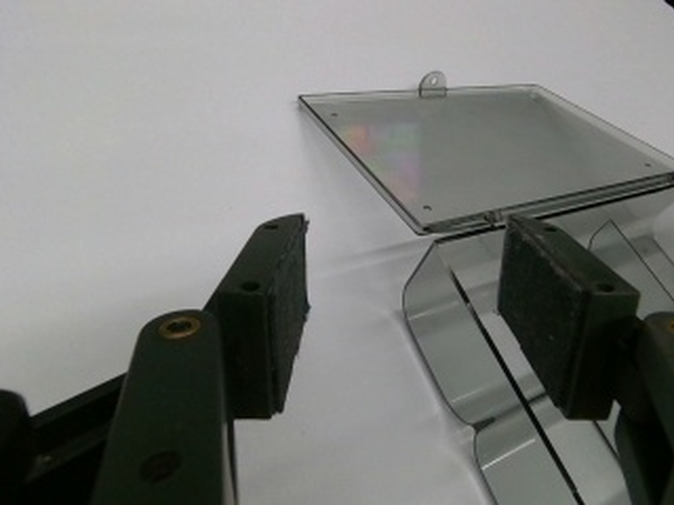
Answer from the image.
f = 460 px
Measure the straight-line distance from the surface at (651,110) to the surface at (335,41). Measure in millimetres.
263 mm
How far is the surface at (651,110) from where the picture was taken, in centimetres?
34.9 cm
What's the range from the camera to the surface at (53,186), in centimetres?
19.0 cm
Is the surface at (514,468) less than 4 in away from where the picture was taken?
no
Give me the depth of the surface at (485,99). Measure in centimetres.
29.6 cm
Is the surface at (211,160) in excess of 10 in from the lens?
no
